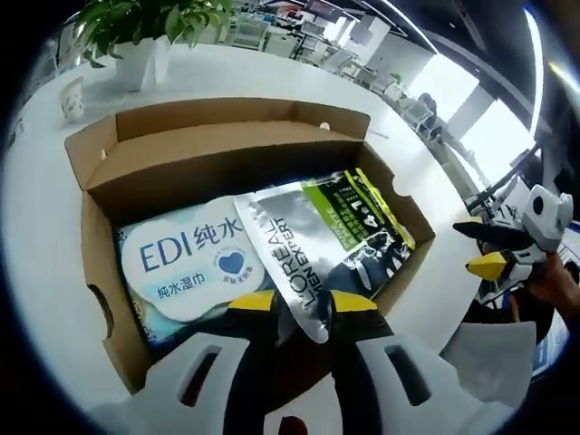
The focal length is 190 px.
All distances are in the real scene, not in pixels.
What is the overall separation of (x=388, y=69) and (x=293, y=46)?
373.1 cm

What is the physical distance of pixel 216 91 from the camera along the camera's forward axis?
323mm

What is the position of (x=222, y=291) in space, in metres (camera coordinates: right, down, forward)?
(-0.046, 0.049, 0.102)

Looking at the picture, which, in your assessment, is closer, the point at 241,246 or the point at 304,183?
the point at 241,246

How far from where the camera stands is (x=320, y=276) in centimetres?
12.7

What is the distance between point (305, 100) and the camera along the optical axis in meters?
0.45

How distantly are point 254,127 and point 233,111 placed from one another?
54 mm

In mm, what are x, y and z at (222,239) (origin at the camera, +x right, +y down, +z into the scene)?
(-50, 19, 118)

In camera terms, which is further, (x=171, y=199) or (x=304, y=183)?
(x=304, y=183)

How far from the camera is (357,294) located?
13.0cm

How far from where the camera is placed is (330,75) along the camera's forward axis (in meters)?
0.80

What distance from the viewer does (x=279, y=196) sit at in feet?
0.50

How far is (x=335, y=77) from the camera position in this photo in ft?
2.68

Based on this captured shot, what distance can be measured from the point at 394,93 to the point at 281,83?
3.88 m

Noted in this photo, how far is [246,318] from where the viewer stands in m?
0.08

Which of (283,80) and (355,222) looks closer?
(355,222)

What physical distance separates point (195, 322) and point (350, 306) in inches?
3.56
